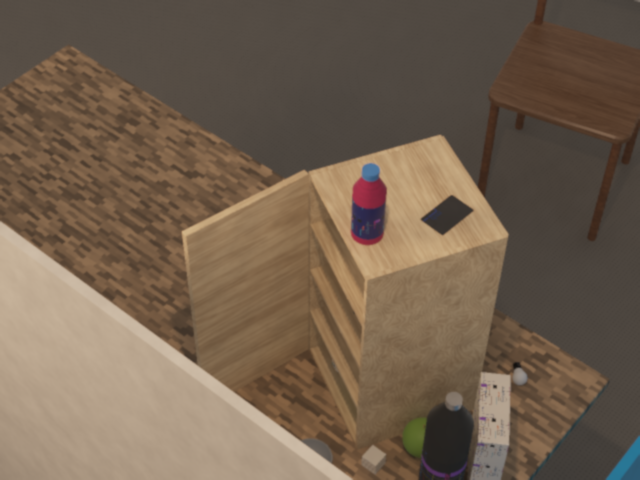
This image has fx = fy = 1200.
Question: Tell me the distance from the viewpoint to the card at (447, 215). Tell me briefly.
Answer: It's about 2.13 m away.

Question: i need the depth for the spot at pixel (500, 182)
Tell me briefly.
Answer: Around 4.00 m.

Question: which one closer to camera, the bottle at (446, 440) or the bulb at (519, 374)? Tell me briefly.
Answer: The bottle, I think.

Question: Tell me how far it is between the card at (447, 215) and the bottle at (446, 440). Tell me briefly.
Answer: It comes to 0.41 m.

Question: How far is the spot at pixel (383, 355) from where the picture was taken? Tell me briefly.
Answer: It's 2.23 m away.

Question: how far away is the spot at pixel (31, 310) from the camera in this shot
Tell me briefly.
Answer: About 2.21 m.

Question: Guess how far the spot at pixel (207, 333) is from the lens. Tell me briefly.
Answer: The depth is 2.34 m.

Question: How far does the spot at pixel (228, 373) lie from the point of view of this shot? Tell me briefly.
Answer: I'd say 2.48 m.

